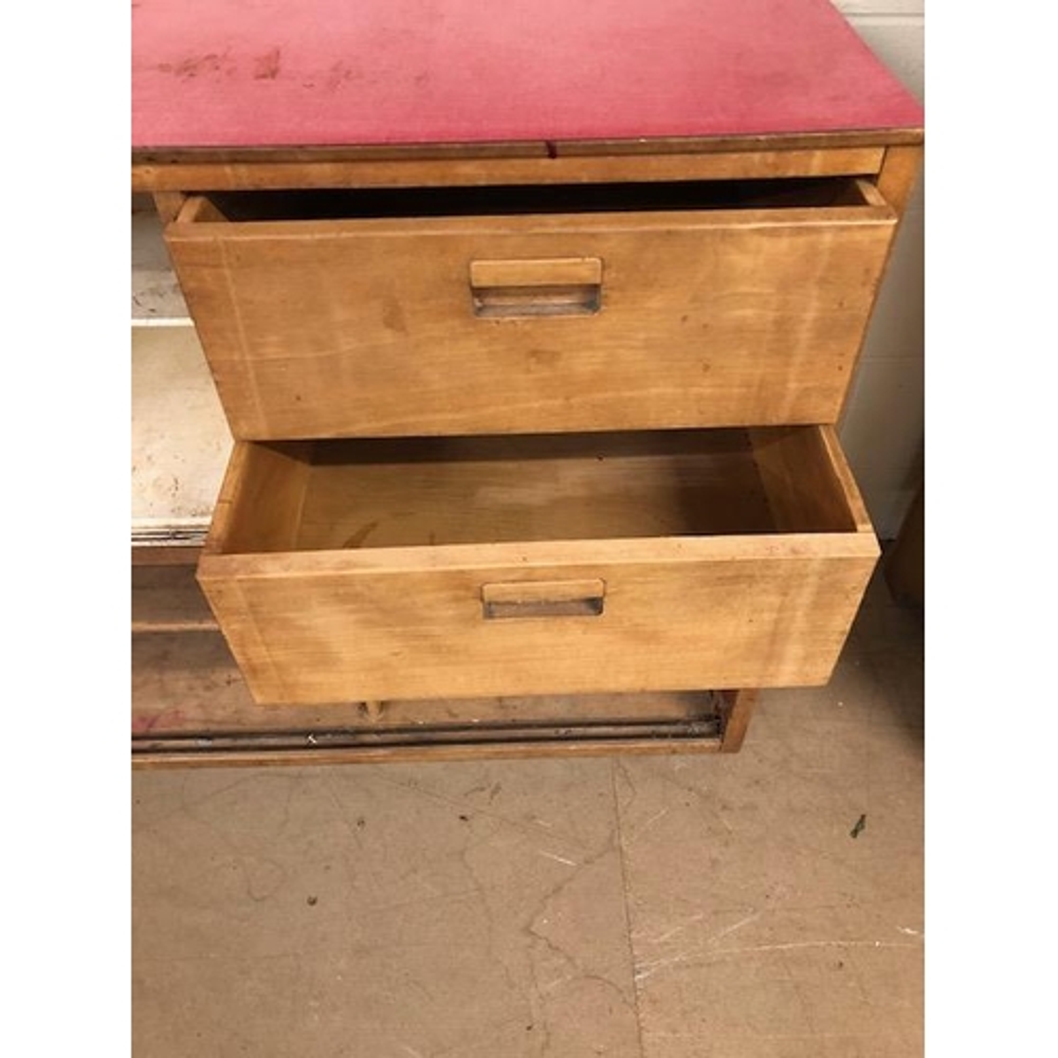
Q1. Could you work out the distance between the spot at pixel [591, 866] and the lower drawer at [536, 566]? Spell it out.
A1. Forty centimetres

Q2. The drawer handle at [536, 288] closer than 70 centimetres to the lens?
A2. No

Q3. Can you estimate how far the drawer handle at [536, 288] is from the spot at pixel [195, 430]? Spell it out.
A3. Forty-four centimetres

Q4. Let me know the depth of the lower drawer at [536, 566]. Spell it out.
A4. Ninety-nine centimetres

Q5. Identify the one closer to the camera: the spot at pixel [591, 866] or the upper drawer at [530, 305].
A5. The upper drawer at [530, 305]

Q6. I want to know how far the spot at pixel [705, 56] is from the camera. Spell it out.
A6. Ninety-nine centimetres

